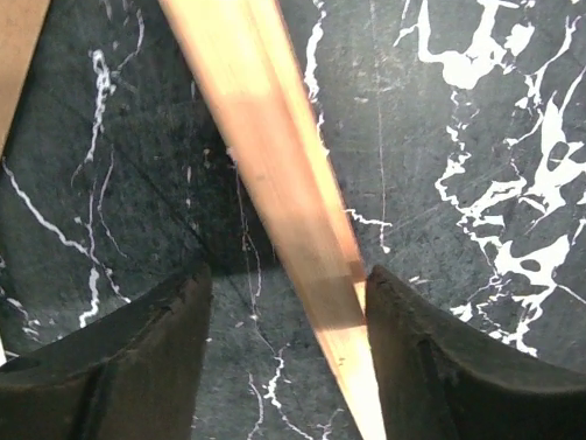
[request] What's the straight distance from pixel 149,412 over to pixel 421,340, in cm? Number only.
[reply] 4.8
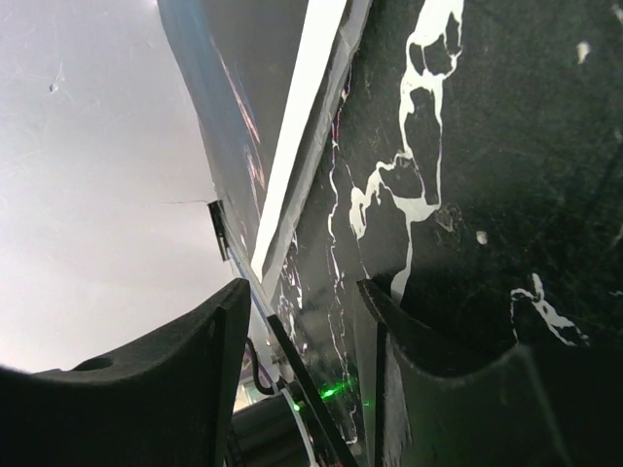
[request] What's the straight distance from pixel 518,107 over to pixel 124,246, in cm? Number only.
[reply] 52.7
